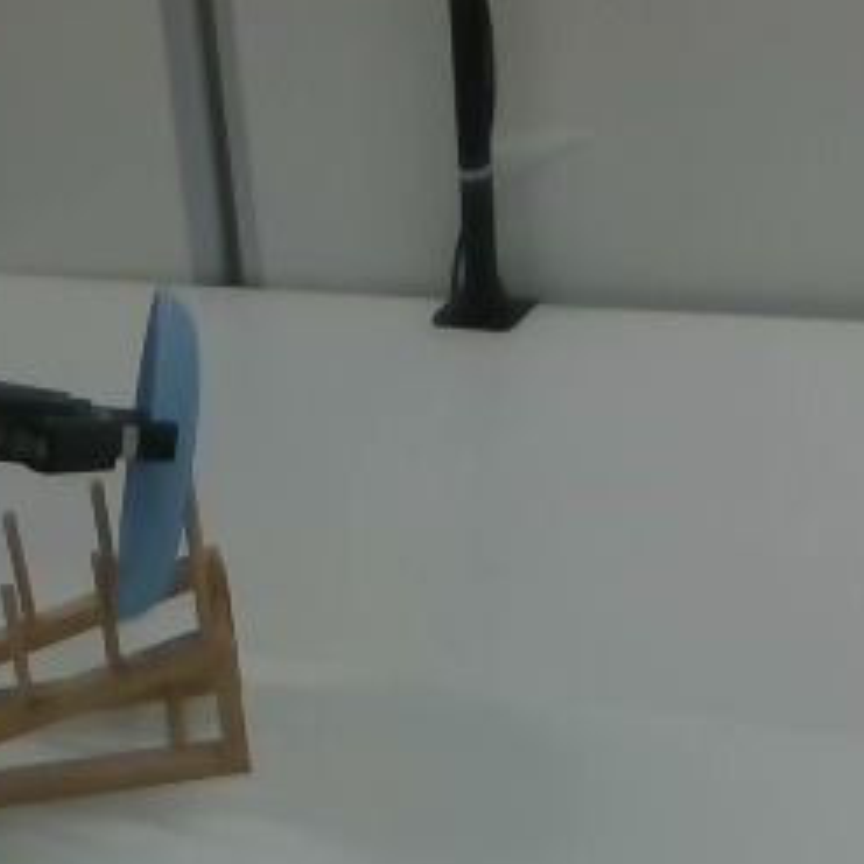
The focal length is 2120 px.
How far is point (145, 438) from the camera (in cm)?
113.2
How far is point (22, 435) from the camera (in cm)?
107.3
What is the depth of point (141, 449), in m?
1.133
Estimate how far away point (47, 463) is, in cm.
106.9
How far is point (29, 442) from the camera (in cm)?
107.1
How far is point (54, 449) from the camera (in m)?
1.070
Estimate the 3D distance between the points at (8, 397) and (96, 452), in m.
0.054
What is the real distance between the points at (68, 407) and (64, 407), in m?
0.002
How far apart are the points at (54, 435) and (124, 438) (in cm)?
7.2
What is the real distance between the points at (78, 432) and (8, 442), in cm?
3.6
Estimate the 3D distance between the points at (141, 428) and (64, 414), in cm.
4.4
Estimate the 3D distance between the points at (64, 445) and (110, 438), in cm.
3.8
